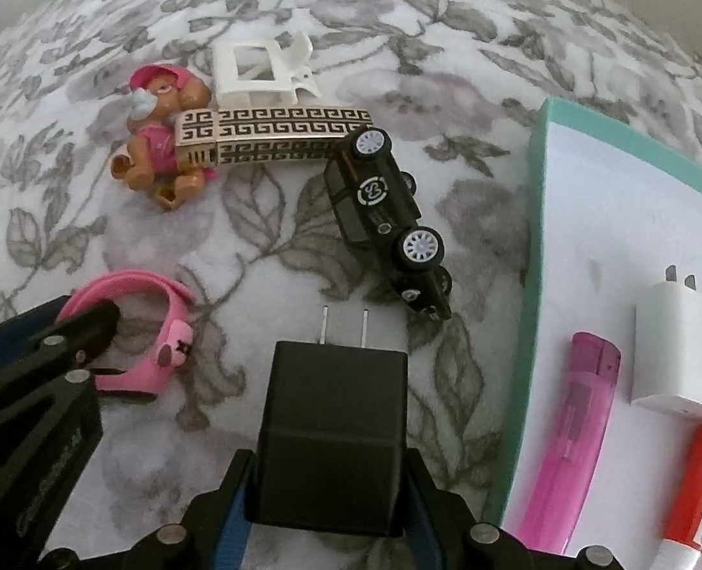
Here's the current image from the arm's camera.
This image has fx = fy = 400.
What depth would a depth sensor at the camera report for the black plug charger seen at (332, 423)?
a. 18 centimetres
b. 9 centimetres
b. 9 centimetres
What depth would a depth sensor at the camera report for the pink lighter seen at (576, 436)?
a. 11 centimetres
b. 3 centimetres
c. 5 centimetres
a. 11 centimetres
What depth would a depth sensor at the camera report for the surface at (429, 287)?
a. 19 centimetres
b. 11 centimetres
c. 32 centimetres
b. 11 centimetres
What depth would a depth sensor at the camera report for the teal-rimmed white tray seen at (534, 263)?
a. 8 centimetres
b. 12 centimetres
b. 12 centimetres
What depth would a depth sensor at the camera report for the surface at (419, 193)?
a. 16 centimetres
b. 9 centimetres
a. 16 centimetres
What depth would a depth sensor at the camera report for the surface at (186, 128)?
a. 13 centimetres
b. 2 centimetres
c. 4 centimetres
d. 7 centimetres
a. 13 centimetres
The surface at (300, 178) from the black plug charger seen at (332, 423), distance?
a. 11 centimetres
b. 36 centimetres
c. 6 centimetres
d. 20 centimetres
a. 11 centimetres
